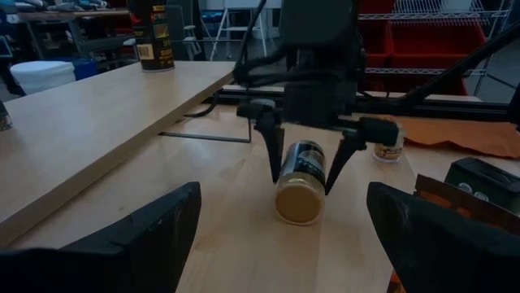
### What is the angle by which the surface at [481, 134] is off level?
2°

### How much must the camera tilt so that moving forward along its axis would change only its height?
61°

